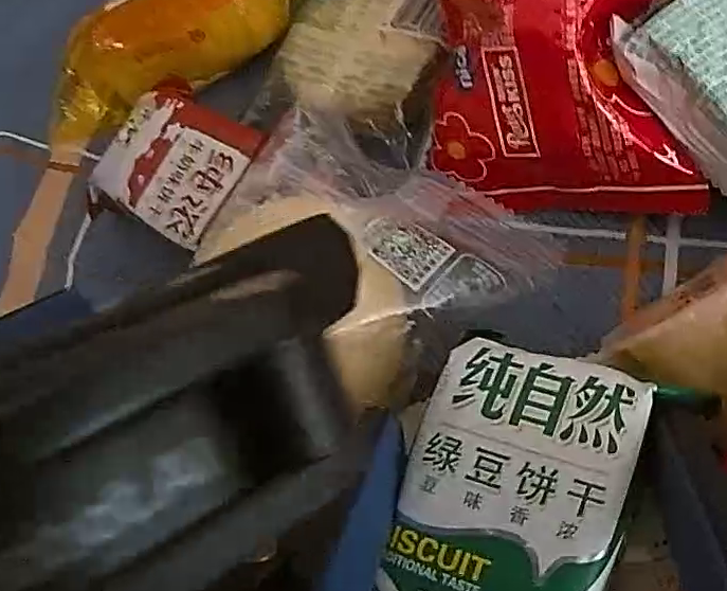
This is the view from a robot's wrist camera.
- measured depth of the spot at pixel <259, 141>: 18.3cm
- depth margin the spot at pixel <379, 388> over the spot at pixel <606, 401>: 2.9cm
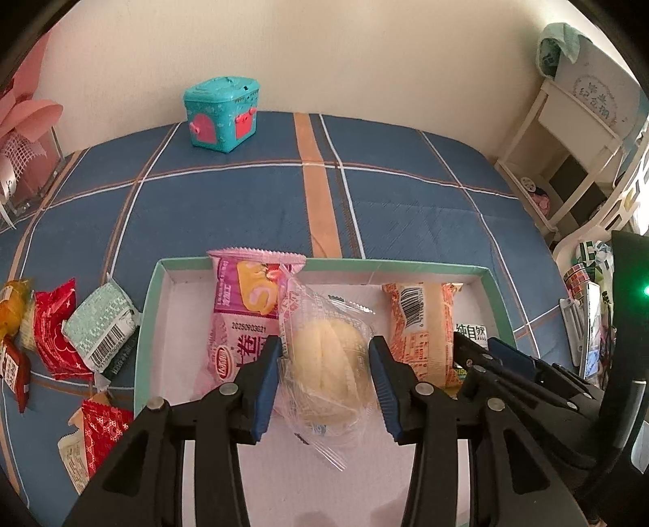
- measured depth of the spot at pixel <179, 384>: 14.1cm
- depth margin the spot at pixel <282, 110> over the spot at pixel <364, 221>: 9.9cm
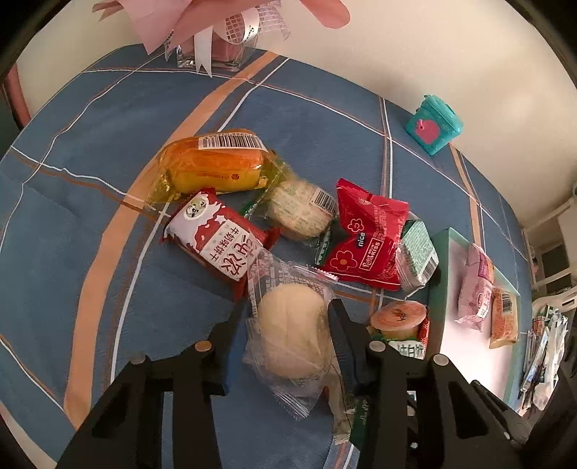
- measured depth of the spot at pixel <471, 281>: 18.6cm
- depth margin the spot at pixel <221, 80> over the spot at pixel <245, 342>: 13.3cm
